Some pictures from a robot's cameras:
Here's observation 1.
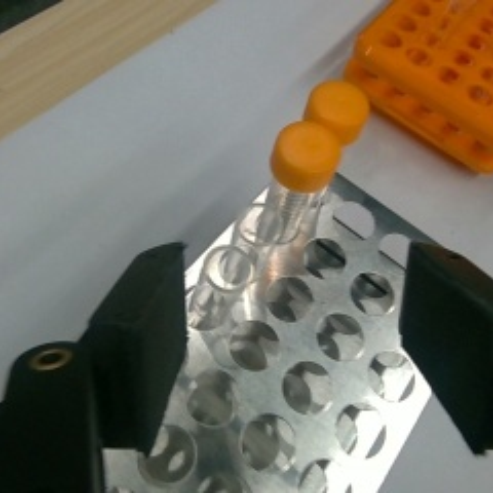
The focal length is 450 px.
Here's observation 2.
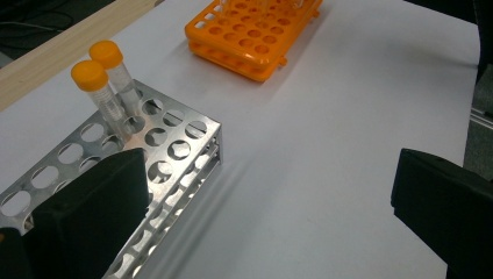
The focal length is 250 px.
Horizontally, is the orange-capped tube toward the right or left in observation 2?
left
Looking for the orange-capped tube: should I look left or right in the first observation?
right
